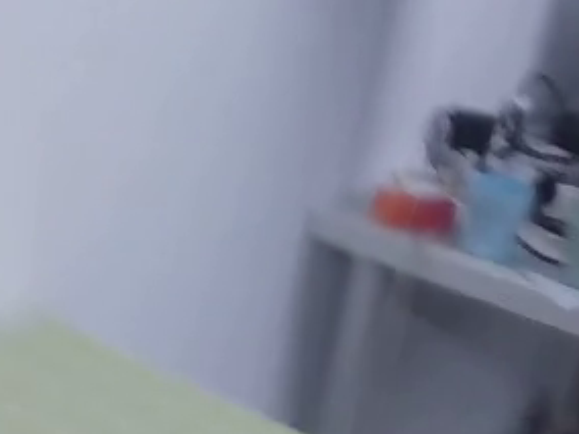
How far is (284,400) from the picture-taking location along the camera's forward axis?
1.563 meters

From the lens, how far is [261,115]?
1.284 m

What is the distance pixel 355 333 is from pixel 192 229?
1.620 feet

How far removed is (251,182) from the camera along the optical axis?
1.307 metres

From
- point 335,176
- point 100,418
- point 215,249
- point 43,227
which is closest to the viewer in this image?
point 100,418

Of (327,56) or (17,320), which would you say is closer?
(17,320)

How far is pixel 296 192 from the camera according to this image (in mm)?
1401

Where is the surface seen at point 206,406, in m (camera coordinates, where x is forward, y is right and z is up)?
(0.946, -0.063, -0.146)

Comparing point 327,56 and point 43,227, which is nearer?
point 43,227

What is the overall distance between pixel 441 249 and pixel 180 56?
502 millimetres

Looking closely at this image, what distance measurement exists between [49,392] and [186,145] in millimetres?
327

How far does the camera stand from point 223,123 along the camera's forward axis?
122.1 cm

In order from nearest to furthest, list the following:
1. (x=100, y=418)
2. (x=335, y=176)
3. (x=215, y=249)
(x=100, y=418) < (x=215, y=249) < (x=335, y=176)

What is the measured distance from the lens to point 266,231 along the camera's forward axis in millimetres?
1368

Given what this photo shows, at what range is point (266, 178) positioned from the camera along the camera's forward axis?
1330 mm

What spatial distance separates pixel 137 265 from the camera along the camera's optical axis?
3.834ft

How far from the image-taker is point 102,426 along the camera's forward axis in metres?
0.896

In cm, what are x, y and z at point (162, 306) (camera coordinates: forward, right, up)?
(123.3, -12.7, -9.0)

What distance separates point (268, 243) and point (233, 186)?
0.128m

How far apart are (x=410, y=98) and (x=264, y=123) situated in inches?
13.92

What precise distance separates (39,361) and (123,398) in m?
0.085

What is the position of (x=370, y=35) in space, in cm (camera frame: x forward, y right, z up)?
(143.6, 9.0, 20.7)

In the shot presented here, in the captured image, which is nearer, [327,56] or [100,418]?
[100,418]
